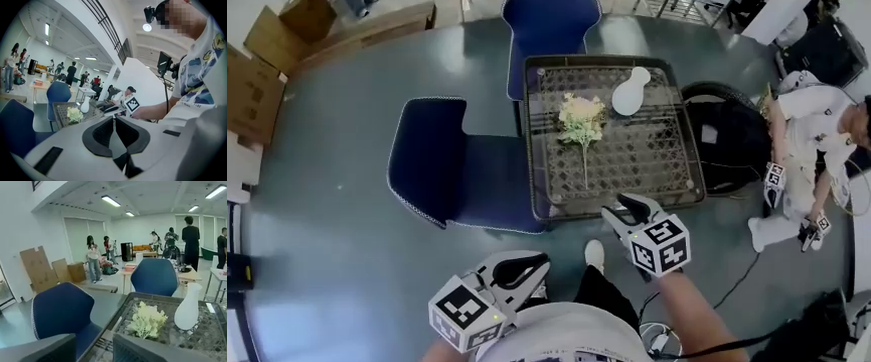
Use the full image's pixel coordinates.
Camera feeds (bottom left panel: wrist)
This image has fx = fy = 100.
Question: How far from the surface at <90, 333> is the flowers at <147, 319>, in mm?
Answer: About 511 millimeters, straight-line.

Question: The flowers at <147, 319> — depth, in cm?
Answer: Depth: 37.3 centimeters.

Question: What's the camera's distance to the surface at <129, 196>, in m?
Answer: The camera is 3.471 meters from the surface at <129, 196>.

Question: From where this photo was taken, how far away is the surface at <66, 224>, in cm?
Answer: It's 349.6 centimeters away.

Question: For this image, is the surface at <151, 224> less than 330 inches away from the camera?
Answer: yes

